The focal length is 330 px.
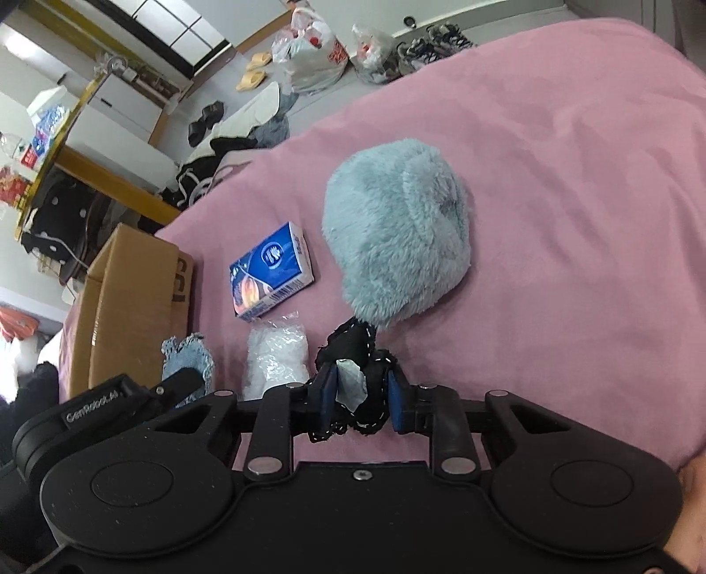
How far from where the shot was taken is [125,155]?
1.191m

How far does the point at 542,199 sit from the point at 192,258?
1.074 ft

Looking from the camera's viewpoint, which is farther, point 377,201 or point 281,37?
point 281,37

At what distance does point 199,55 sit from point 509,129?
10.221ft

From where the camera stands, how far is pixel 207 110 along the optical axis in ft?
4.759

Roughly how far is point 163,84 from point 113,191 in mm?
2213

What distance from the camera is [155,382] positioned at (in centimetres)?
23.8

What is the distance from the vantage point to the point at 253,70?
1522 millimetres

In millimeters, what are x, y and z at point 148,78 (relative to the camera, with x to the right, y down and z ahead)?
(-1839, -1828, 1915)

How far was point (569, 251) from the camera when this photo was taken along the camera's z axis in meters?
0.148

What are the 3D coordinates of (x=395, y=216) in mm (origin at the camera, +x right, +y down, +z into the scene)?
(15, -33, 142)

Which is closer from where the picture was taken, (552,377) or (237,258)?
(552,377)

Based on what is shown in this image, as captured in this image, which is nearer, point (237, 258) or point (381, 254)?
point (381, 254)

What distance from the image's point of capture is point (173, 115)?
210.4 centimetres

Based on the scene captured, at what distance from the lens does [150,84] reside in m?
1.950

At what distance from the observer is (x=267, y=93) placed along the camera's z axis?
127.5 centimetres

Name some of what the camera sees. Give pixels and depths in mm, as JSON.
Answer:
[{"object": "fluffy grey-blue plush", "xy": [397, 234], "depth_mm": 143}, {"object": "black stitched pouch", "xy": [355, 353], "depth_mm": 135}, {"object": "blue tissue pack", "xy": [269, 270], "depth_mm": 237}]

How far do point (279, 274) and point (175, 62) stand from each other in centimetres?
311.8
